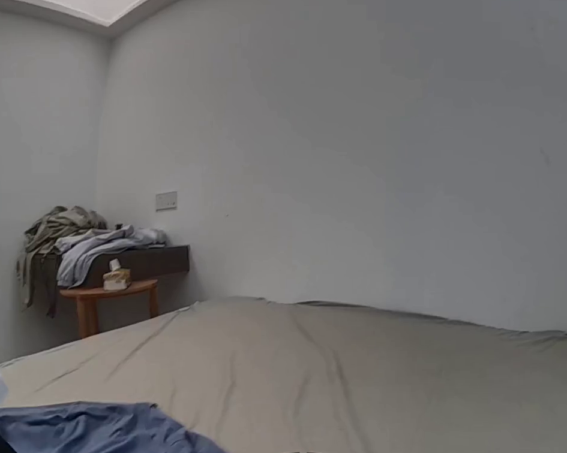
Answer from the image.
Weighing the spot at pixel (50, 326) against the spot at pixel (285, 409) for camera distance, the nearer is the spot at pixel (285, 409).
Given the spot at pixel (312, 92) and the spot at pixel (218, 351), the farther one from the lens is the spot at pixel (312, 92).
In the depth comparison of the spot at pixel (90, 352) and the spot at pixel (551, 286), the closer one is the spot at pixel (90, 352).
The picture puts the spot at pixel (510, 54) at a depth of 106.1 centimeters.
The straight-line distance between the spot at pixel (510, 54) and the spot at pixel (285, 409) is 145.6 centimeters.
